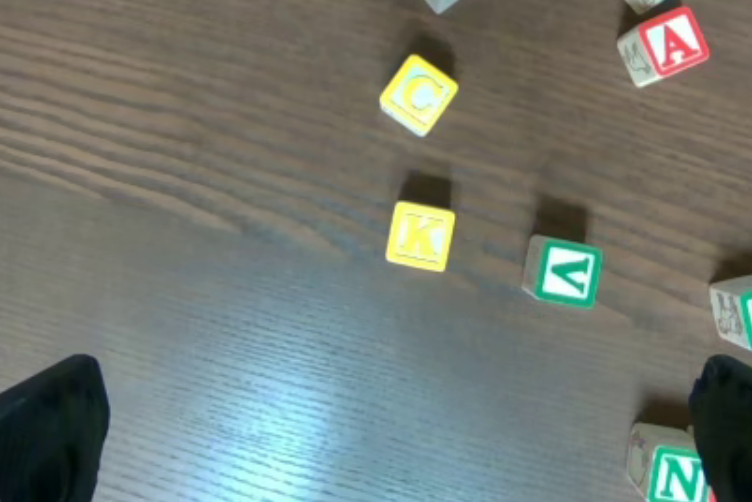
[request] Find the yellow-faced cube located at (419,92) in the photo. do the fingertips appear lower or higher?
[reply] lower
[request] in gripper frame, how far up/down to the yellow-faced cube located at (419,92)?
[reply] down 2.4 cm
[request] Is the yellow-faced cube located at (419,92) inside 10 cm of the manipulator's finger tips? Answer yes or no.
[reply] no
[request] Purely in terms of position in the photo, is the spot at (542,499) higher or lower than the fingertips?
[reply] lower
